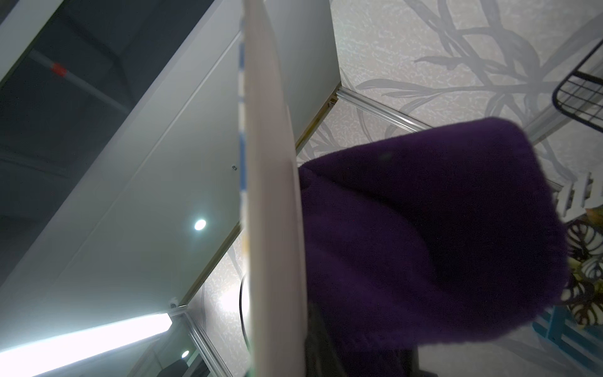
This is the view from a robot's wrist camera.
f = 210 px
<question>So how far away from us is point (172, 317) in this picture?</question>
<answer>0.74 meters</answer>
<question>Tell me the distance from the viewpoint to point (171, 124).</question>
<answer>1.50 meters</answer>
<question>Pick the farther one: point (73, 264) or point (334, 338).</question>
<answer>Point (73, 264)</answer>
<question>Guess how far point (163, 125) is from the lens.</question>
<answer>1.46 meters</answer>
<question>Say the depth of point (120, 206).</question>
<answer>1.53 meters</answer>
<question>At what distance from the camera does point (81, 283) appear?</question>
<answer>1.61 meters</answer>
